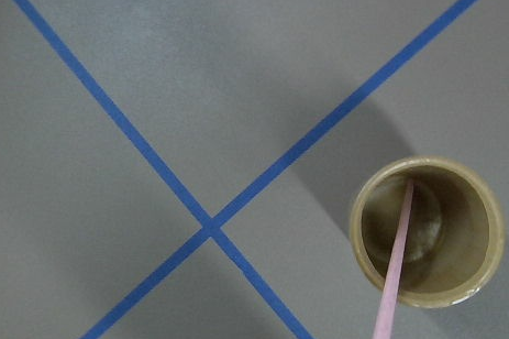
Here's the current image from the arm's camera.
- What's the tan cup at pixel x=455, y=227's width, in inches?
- 3.1 in
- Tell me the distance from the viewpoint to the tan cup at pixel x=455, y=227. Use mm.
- 343 mm
